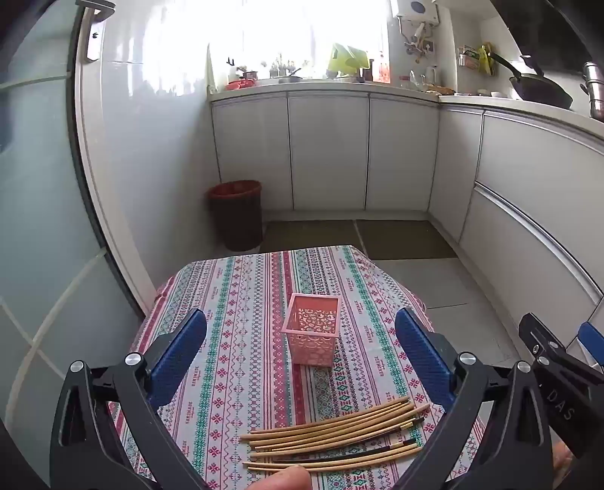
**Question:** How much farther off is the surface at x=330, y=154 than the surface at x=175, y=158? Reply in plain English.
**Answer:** Relative to the camera, the surface at x=330, y=154 is deeper than the surface at x=175, y=158 by 37.1 centimetres.

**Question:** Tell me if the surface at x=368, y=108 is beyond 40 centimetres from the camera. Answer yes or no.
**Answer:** Yes

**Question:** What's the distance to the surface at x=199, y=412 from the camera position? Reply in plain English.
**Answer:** The surface at x=199, y=412 sits 26.7 centimetres from the camera.

